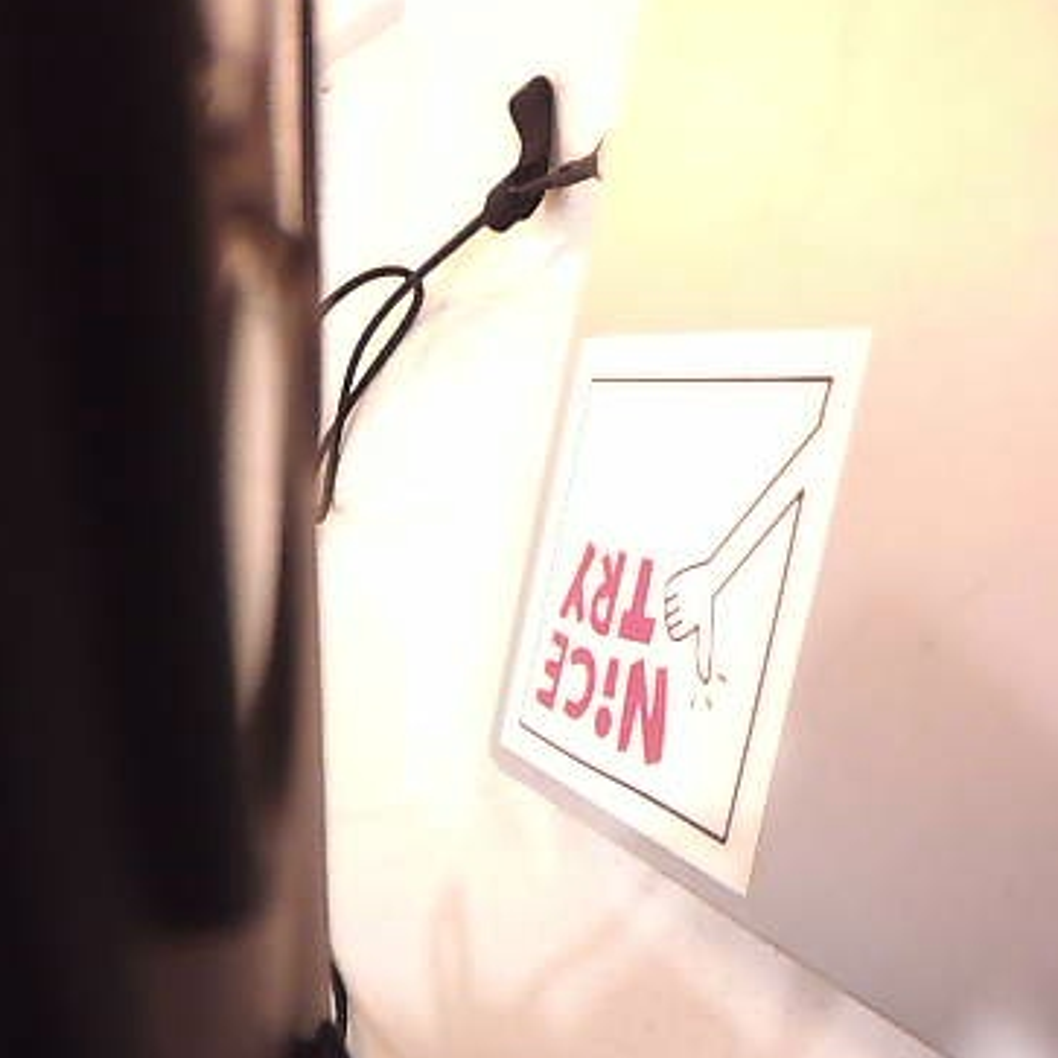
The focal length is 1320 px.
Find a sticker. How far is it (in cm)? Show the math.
Location: (698, 456)
Opposite edges: (618, 818), (726, 332)
Size in the image = sqrt((726 - 618)^2 + (818 - 332)^2) = 498 px
True size ≈ 9.1 cm
Depth = focal length * true size / size in the image = 1320 * 9.1 / 498 = 24.1 cm
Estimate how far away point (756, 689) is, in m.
0.215
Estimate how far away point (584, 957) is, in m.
0.289
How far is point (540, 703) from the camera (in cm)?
27.9
